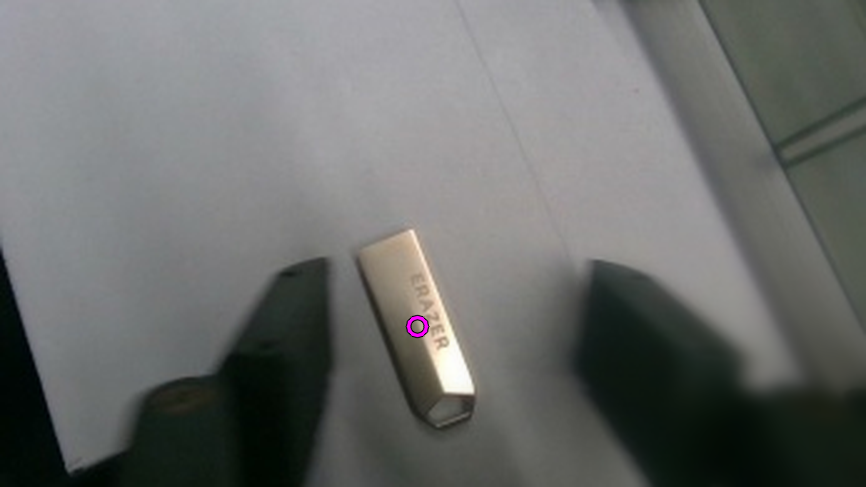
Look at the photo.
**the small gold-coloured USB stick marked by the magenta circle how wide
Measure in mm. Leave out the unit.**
13

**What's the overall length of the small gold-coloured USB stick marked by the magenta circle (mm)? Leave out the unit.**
39

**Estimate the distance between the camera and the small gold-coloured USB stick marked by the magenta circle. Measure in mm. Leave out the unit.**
105

